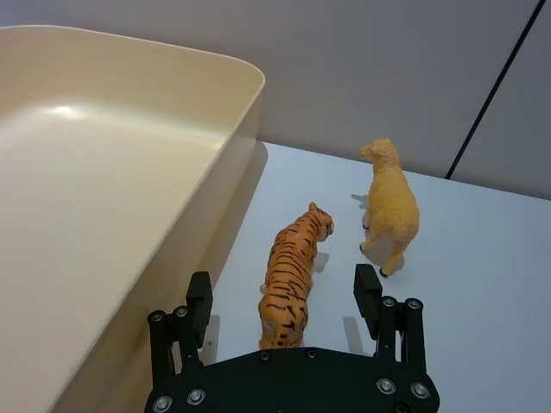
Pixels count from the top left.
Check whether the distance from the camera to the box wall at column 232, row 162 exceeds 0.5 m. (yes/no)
no

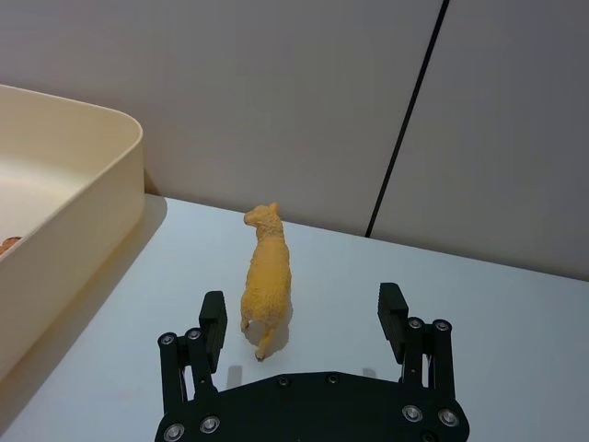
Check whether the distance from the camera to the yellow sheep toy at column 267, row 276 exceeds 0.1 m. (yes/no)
yes

